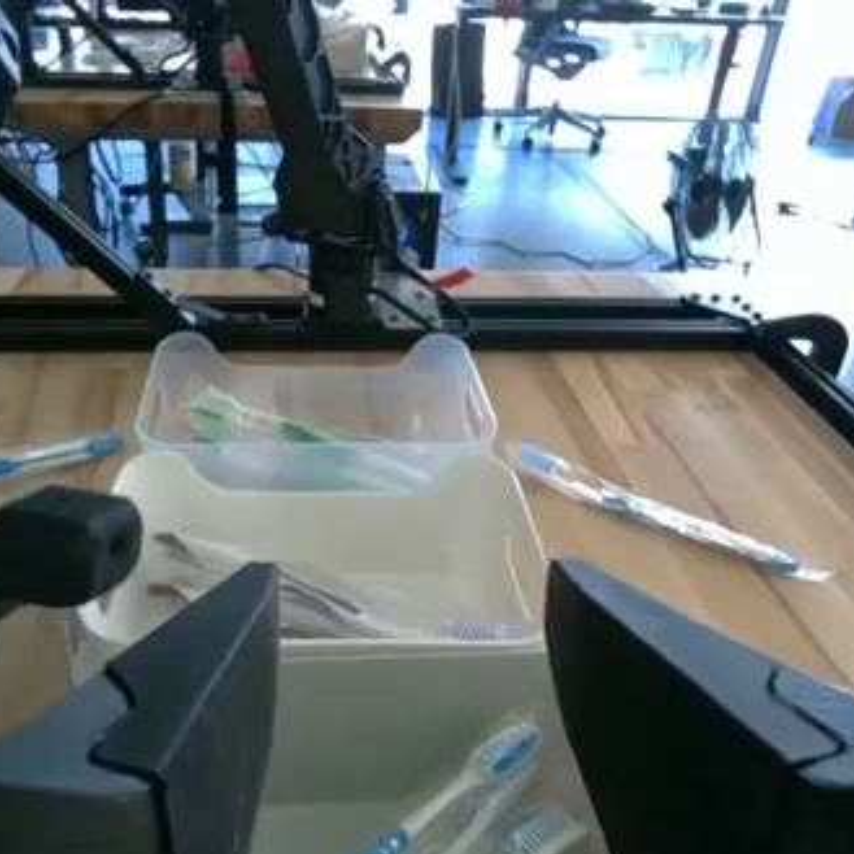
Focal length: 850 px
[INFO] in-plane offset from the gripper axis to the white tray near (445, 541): Right: 3.9 centimeters, down: 14.5 centimeters
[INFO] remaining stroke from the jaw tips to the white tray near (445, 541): 31.6 centimeters
